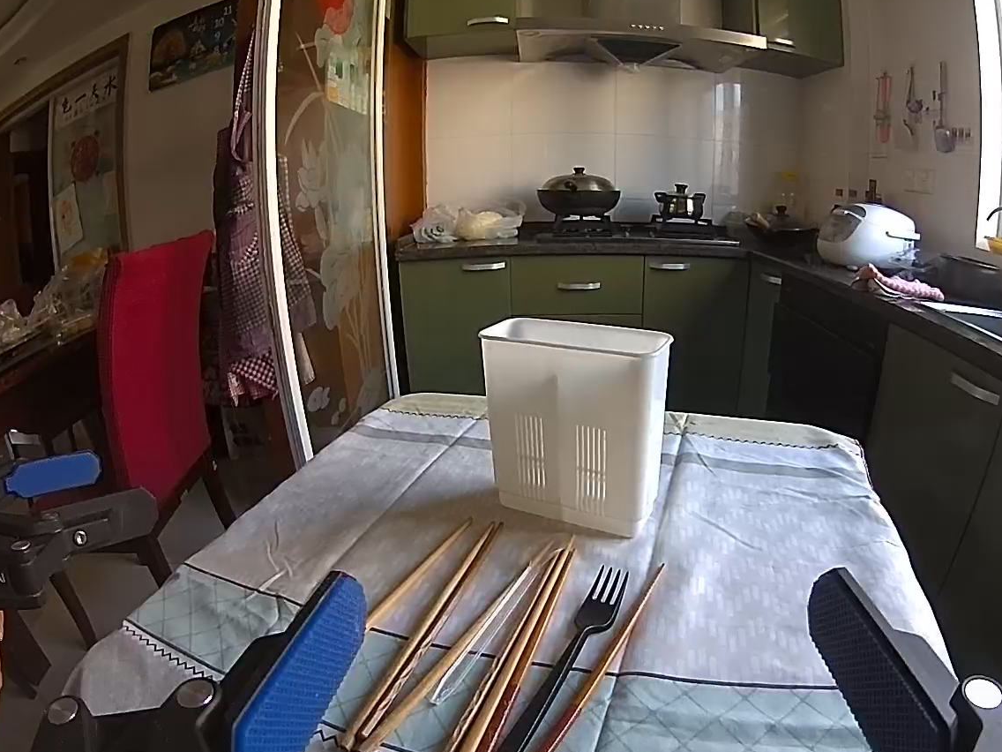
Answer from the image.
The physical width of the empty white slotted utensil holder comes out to 142mm.
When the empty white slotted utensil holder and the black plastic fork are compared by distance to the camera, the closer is the black plastic fork.
